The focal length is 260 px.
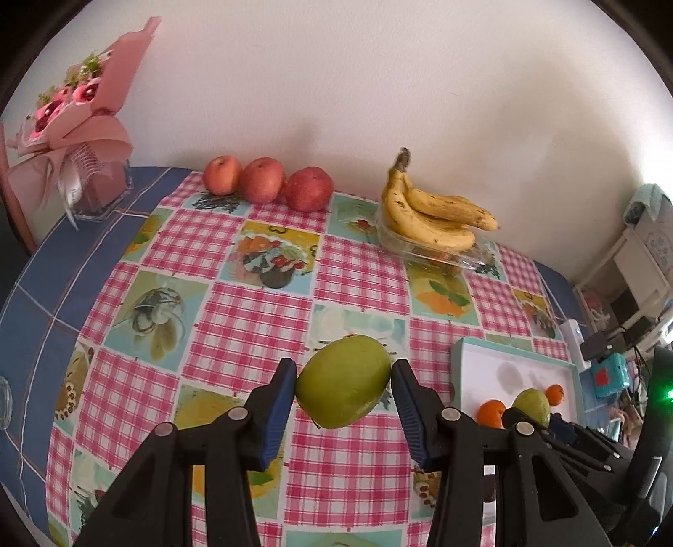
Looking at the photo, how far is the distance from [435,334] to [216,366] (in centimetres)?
26.3

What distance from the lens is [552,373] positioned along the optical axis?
321 mm

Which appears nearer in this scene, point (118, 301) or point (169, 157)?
point (118, 301)

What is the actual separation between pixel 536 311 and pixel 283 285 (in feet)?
1.539

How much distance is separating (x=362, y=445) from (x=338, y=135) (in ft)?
1.480

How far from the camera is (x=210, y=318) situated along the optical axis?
26.4 cm

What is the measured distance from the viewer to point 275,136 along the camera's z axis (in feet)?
1.259

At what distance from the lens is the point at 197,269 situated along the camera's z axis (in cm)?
29.3

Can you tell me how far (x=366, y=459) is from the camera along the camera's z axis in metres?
0.217

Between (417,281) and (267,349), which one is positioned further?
(417,281)

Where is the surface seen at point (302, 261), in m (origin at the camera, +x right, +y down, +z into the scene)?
(-0.050, -0.045, 0.336)

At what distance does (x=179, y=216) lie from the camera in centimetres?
33.4

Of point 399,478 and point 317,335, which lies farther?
point 317,335

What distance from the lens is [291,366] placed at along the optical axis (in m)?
0.110

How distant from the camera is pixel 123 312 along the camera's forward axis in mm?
234

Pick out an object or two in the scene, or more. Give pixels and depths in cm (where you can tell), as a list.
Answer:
- pink bouquet [71, 122]
- clear plastic box [425, 248]
- green pear [343, 381]: 10.6 cm

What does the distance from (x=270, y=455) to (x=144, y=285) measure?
30.5 centimetres

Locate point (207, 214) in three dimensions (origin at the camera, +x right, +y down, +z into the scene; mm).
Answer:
(-207, -128, 351)
